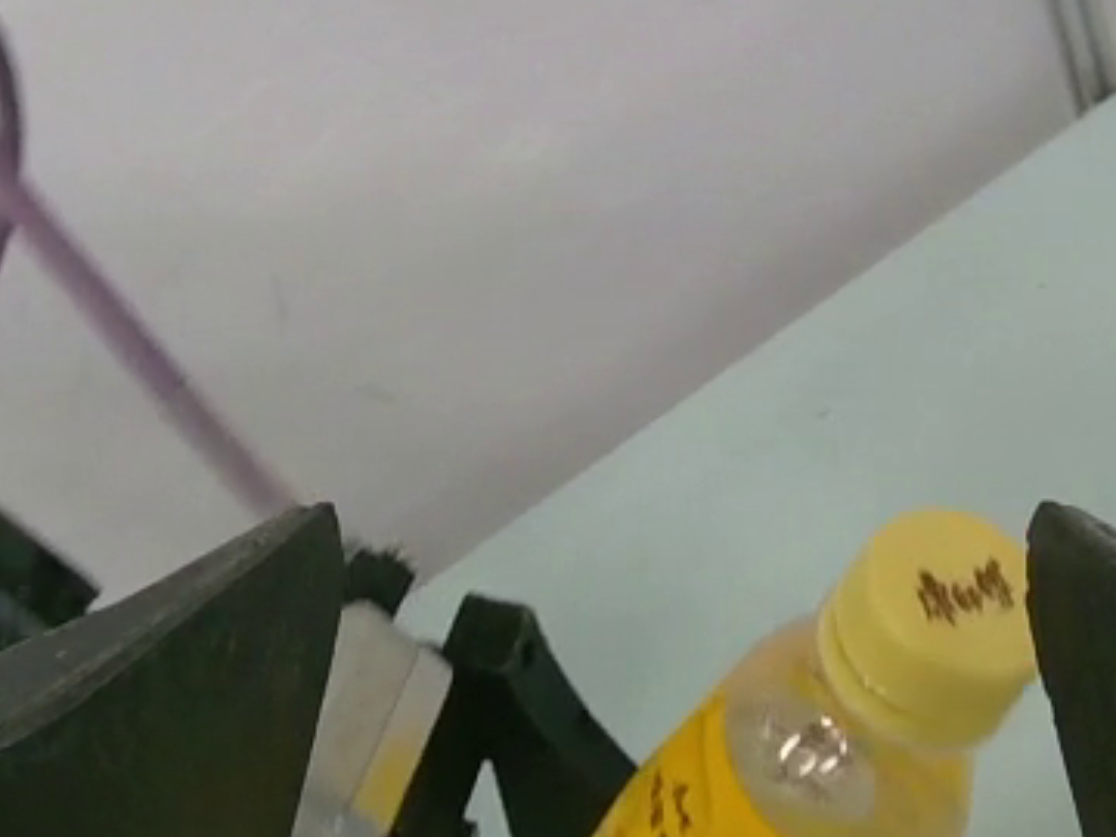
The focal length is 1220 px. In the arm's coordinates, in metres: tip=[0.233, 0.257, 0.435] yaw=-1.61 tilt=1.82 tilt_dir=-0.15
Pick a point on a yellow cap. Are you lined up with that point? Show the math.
Yellow cap: pixel (928, 643)
Going straight down, the gripper lands at: (842, 811)
Error right in the image ≈ 0.022 m
Error up in the image ≈ -0.002 m
Image right, in the arm's axes = (cos(yaw), sin(yaw)) = (cos(-1.61), sin(-1.61)) = (-0.039, -0.999)
Image up, in the arm's axes = (-sin(yaw), cos(yaw)) = (0.999, -0.039)
Move = error right × image right + error up × image up = 0.022 × (-0.039, -0.999) + (-0.002) × (0.999, -0.039) = (-0.003, -0.022) m
Goal = tip + move = (0.233, 0.257) + (-0.003, -0.022) = (0.230, 0.235) m
Distance to move = √((-0.003)² + (-0.022)²) = 0.022 m
Lined up (within 0.02 m)? 0.022 ≥ 0.02, so no
